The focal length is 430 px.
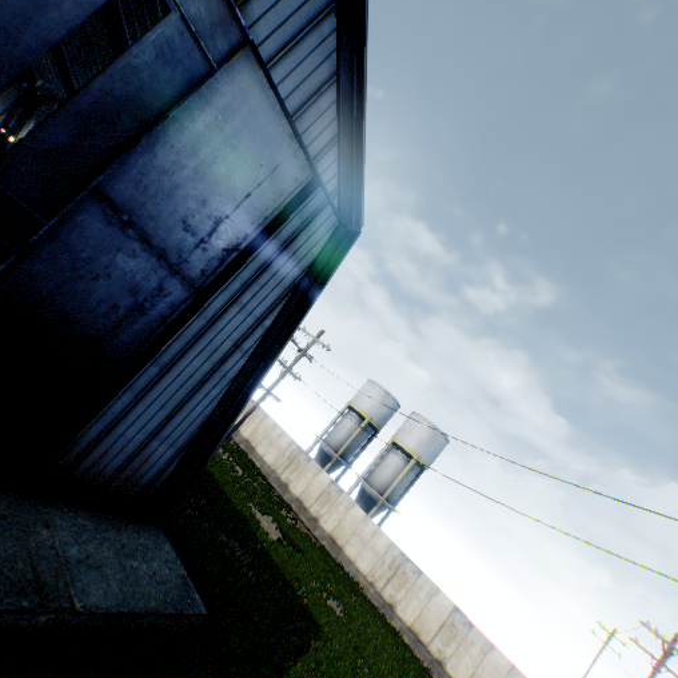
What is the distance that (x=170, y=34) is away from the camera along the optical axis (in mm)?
7445

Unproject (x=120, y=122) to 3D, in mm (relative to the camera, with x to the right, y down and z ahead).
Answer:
(-4066, -4034, 7561)

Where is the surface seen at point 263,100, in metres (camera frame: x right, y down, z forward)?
(-1.73, -5.42, 9.41)

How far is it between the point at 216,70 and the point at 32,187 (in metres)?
4.16

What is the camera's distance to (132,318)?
31.9ft

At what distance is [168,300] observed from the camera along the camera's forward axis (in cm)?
1014

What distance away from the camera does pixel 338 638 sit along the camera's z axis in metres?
18.3

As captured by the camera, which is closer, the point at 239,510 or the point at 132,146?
the point at 132,146

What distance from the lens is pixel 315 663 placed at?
14882 mm

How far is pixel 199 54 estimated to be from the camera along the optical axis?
7.93 meters

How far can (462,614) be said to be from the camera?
25.9 m

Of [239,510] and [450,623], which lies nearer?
[239,510]

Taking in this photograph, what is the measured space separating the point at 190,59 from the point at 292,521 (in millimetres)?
28840

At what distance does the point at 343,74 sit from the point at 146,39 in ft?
16.5

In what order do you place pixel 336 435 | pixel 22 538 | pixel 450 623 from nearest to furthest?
pixel 22 538 → pixel 450 623 → pixel 336 435

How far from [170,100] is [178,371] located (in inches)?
258

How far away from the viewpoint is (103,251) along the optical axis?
8.56 meters

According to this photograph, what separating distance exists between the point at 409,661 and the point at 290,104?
86.3ft

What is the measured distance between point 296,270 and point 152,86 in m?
6.05

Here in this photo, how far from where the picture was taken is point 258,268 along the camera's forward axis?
1157cm

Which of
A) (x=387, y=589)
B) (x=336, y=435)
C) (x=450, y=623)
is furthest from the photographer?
(x=336, y=435)

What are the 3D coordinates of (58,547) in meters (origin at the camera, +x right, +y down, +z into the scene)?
(-6.08, 4.49, 9.03)

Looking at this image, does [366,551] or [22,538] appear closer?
[22,538]
